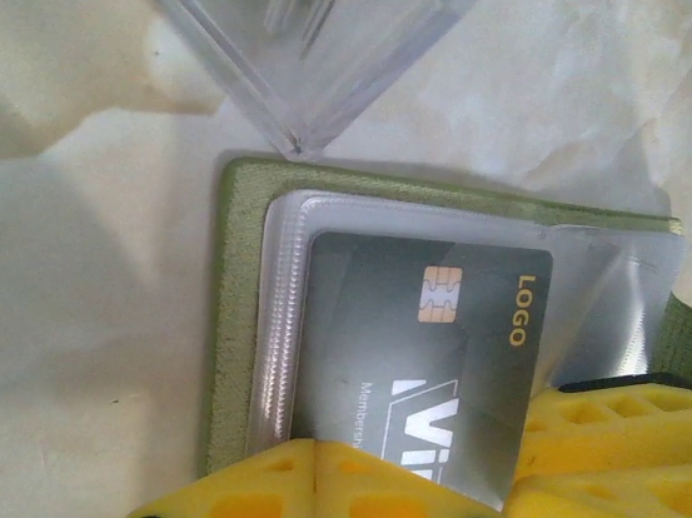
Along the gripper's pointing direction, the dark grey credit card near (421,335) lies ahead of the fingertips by 1.4 cm.
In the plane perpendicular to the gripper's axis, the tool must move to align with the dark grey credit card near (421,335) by 2.1 cm to the right and 2.1 cm up.
